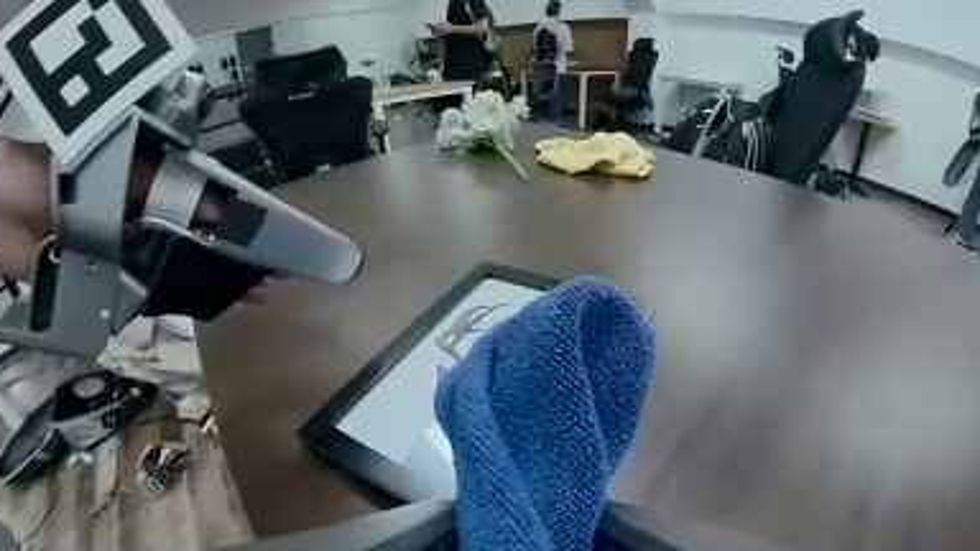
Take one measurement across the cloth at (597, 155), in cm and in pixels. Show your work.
Physical span ≈ 18.5 cm
Endpoints: (537, 155), (652, 155)
Span in pixels = 652 - 537 = 115 px
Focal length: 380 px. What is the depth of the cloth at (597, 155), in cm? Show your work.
Distance = focal length · physical span / span in pixels = 380 · 18.5 / 115 = 61.1 cm
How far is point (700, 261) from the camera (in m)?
0.35
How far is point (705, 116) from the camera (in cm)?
99.8
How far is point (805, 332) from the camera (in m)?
0.26
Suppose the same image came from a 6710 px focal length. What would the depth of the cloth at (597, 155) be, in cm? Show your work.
Distance = focal length · physical span / span in pixels = 6710 · 18.5 / 115 = 1079.4 cm
